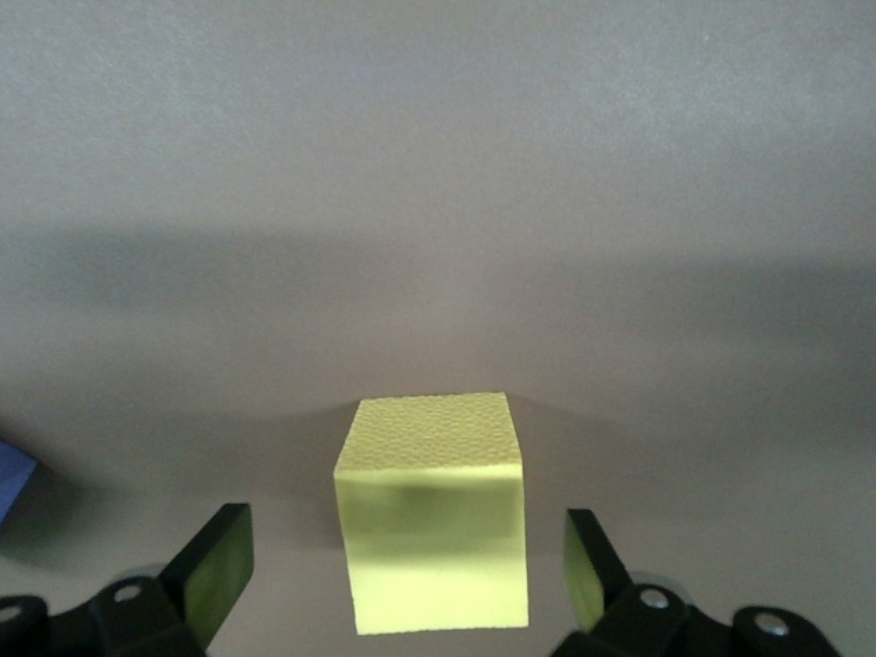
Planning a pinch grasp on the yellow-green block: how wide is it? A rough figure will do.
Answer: approximately 6 cm
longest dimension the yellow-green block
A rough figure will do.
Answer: approximately 8 cm
